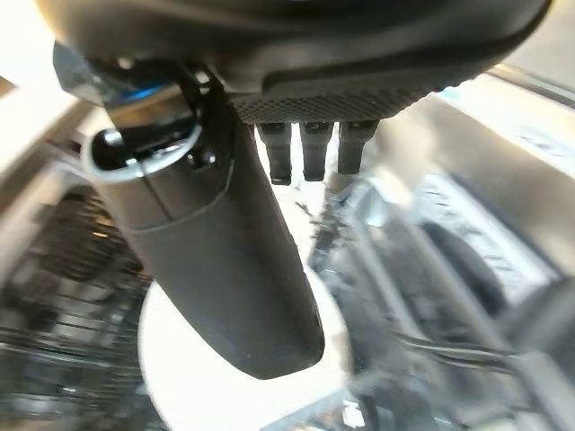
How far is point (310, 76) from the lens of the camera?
0.053 meters

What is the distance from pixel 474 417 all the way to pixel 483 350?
4.1 cm

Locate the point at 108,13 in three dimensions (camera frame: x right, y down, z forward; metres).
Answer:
(-0.026, -0.030, 0.039)

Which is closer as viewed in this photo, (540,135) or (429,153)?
(540,135)

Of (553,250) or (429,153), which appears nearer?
(553,250)

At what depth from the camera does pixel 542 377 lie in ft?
0.477

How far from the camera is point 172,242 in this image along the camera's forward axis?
6.1 cm

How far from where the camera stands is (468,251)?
211mm

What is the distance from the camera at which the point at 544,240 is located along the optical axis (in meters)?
0.172

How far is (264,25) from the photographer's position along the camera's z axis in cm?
4.1

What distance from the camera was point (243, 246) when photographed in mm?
67

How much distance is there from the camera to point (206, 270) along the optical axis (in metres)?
0.067

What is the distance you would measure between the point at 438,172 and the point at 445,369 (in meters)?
0.165

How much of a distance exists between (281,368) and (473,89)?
273 mm

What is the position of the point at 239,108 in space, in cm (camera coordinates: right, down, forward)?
(-1.2, -2.9, 6.8)

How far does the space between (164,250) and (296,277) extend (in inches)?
1.67

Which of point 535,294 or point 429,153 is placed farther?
point 429,153

